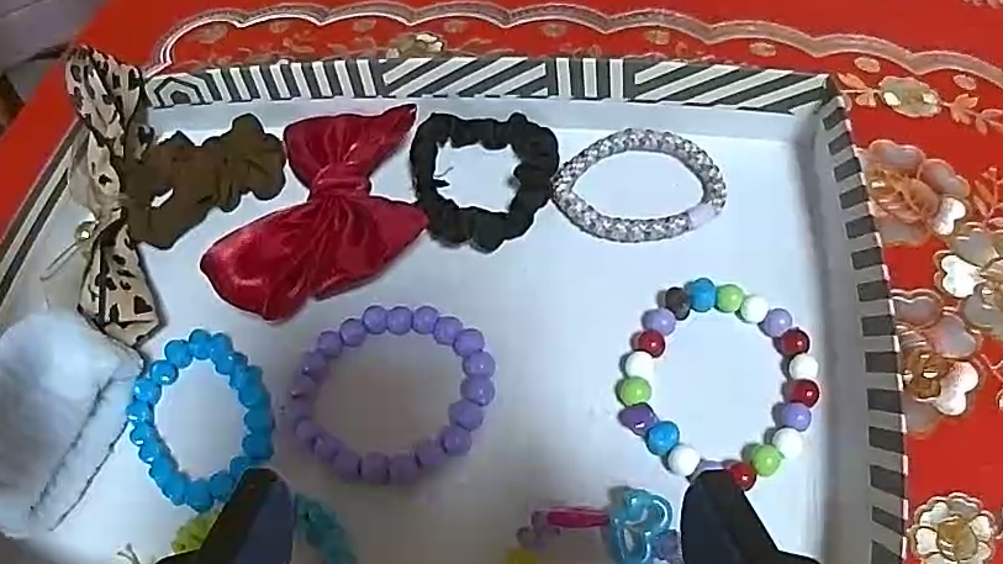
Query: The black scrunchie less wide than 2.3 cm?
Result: No
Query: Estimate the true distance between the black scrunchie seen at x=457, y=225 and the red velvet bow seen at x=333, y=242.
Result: 4.6 cm
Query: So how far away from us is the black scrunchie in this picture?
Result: 27.7 cm
